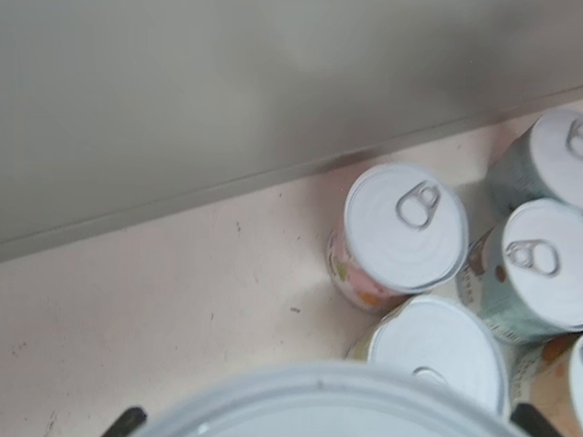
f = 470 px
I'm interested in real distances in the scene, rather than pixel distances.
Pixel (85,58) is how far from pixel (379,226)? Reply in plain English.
Measured point to point, pixel (379,226) and pixel (85,58) are 16.8 cm apart.
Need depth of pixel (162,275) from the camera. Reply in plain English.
The depth of pixel (162,275) is 30.5 cm.
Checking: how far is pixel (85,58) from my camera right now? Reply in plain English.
Seen from the camera, pixel (85,58) lies at a depth of 17.8 cm.
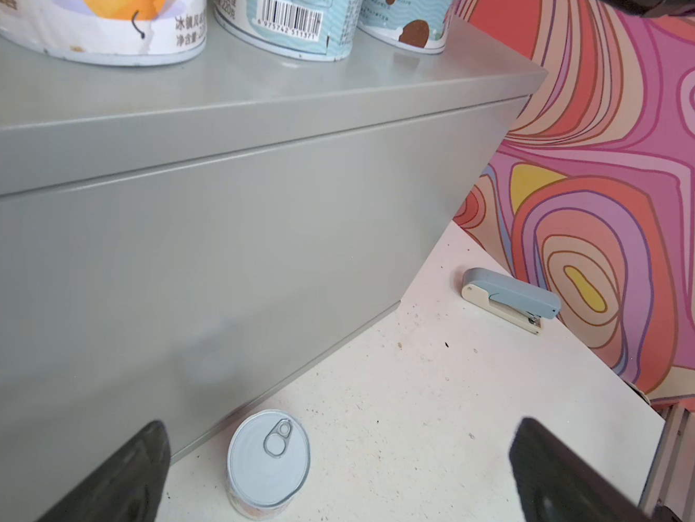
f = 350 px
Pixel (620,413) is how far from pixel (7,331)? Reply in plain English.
Measured point to point, pixel (7,331) and pixel (620,413) are 72.0 cm apart.
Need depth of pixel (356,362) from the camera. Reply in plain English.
The depth of pixel (356,362) is 47.5 cm.
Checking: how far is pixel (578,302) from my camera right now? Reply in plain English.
Seen from the camera, pixel (578,302) lies at a depth of 67.6 cm.
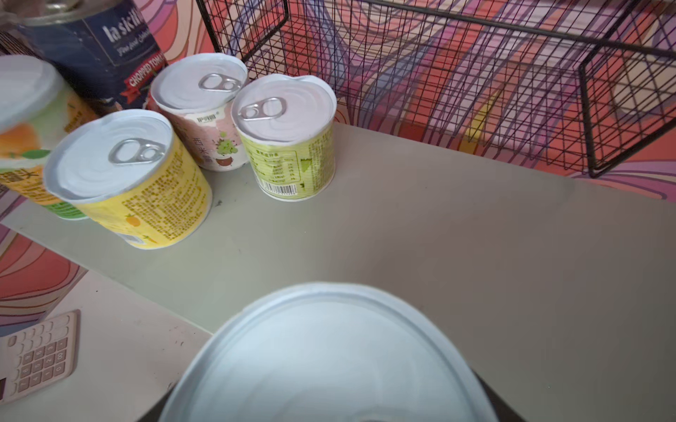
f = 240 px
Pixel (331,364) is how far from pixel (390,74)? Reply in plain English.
Measured point to point, pixel (390,74) and pixel (331,364) are 41.8 cm apart.
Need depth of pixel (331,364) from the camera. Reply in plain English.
The depth of pixel (331,364) is 6.2 cm.
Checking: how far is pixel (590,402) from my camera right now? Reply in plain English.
Seen from the camera, pixel (590,402) lies at a depth of 12.7 cm.
